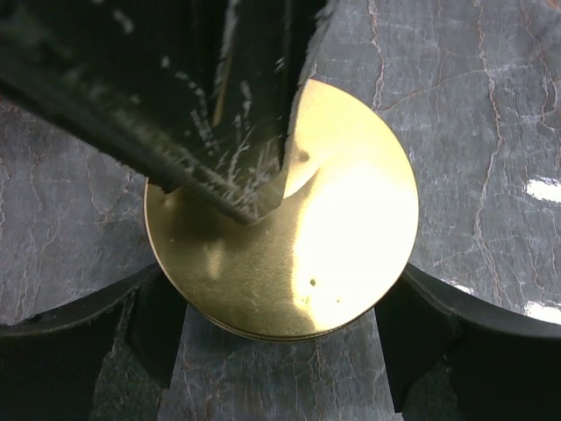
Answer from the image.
Next, the distance between the spot at [150, 317] and the spot at [404, 362]. (in cm)
About 7.6 cm.

What is the direct line distance between the spot at [297, 368] and the spot at [233, 349], in cm?
2.9 cm or so.

What's the depth of the spot at [310, 141] in this frame, in cm?
10.6 cm or so.

how far away is the spot at [310, 141] from the spot at [3, 167]
(in cm)
Around 15.7 cm, point to point.

What's the camera's distance to the spot at [404, 362], in cm?
The camera is 10.3 cm from the spot at [404, 362].

